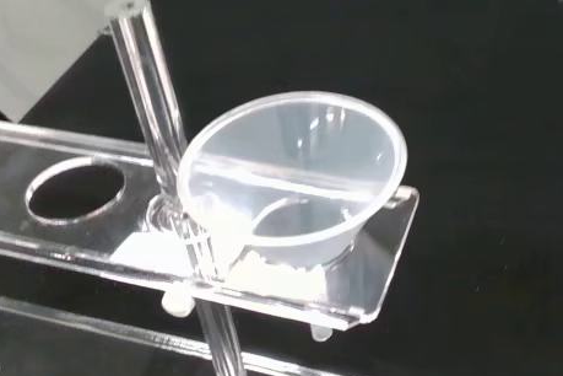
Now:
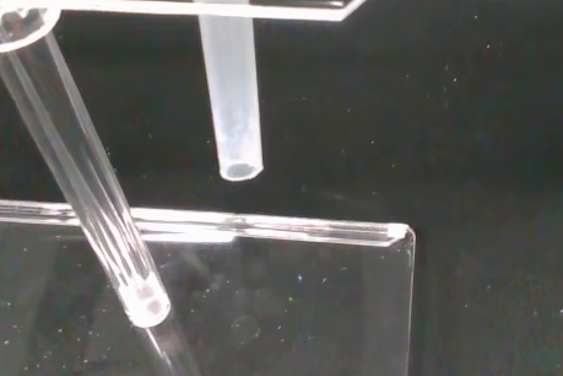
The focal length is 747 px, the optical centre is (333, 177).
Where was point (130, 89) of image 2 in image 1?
hidden
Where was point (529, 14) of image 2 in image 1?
[542, 246]
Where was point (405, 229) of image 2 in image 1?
out of view
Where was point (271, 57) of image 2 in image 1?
hidden
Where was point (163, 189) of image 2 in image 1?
[266, 341]
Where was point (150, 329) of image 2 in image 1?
out of view
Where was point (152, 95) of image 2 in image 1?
hidden
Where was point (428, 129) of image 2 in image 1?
[450, 326]
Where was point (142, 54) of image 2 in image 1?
hidden
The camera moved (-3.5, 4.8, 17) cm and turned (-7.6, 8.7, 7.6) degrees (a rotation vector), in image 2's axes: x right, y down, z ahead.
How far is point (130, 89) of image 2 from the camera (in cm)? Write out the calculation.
In image 1: hidden, so can't triangulate
Depth by eye ≈ 37.8 cm
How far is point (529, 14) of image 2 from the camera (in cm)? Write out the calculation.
In image 1: (542, 246)
Lens distortion: small
Without the rotation = (542, 246) rotated by (7.6, -8.7, -7.6) degrees = (424, 126)
Disparity in y = 126 − 14 = 112 px
Pixels from centre = 126 − 177 = -51 px
Depth = (focal length × move down − pixels from centre × move ahead) ÷ disparity = (747 × 4.8 − (-51) × 17) ÷ 112 = (3585.6 − (-867)) ÷ 112 = 4452.6 ÷ 112 = 39.8 cm
